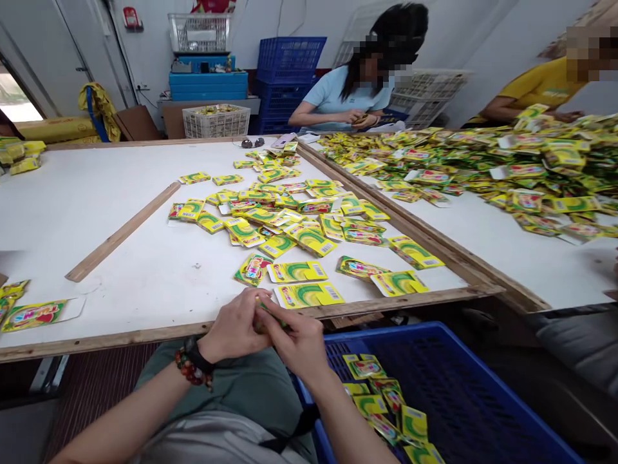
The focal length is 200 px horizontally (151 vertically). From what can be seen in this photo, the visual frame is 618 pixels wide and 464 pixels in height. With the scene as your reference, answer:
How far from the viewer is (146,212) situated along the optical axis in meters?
0.460

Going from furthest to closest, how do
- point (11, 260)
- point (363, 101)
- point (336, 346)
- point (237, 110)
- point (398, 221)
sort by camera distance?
point (237, 110), point (363, 101), point (336, 346), point (398, 221), point (11, 260)

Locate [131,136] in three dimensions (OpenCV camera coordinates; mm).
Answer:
(-1621, -1268, 1457)

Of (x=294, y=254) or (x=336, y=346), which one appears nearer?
(x=294, y=254)

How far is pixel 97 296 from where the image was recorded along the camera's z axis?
0.272 meters

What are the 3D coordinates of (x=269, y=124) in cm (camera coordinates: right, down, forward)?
(-42.3, -160.8, 232.4)

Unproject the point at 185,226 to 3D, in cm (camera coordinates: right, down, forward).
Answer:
(-32.3, -2.1, 48.0)

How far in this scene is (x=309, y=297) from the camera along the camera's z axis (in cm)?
43.1

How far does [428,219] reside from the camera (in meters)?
1.110

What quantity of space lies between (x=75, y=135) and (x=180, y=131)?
98.8 centimetres

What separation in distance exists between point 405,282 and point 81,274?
680 millimetres

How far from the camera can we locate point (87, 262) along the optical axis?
0.289 m

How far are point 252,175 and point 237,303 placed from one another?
2.178 feet

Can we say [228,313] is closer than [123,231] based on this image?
Yes

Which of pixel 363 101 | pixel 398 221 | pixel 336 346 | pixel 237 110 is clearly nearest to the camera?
pixel 398 221

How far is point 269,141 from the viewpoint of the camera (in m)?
1.095

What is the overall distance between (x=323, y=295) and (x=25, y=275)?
0.647 m

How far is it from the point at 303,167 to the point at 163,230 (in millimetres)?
697

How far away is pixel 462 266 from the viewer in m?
0.652

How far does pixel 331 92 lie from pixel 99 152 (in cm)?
125.5

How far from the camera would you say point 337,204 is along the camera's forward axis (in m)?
0.676

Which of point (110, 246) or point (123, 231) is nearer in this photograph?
point (110, 246)

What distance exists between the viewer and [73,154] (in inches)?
23.88
